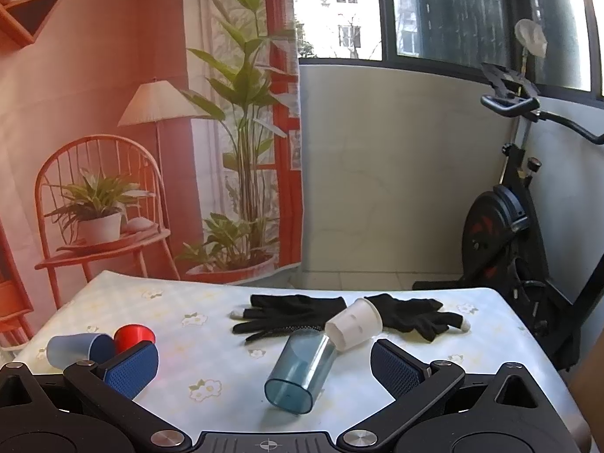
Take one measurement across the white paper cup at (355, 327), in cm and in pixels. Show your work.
Actual size: about 5.6 cm
Edge pixels: (343, 310), (365, 341)
Size in the image = sqrt((365 - 343)^2 + (341 - 310)^2) = 38 px
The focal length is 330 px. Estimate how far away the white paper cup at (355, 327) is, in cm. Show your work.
Depth = focal length * actual size / size in the image = 330 * 5.6 / 38 = 48.6 cm
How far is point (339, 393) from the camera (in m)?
0.403
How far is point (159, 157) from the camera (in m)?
0.920
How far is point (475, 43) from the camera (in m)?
1.144
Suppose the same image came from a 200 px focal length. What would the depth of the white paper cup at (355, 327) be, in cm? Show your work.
Depth = focal length * actual size / size in the image = 200 * 5.6 / 38 = 29.5 cm
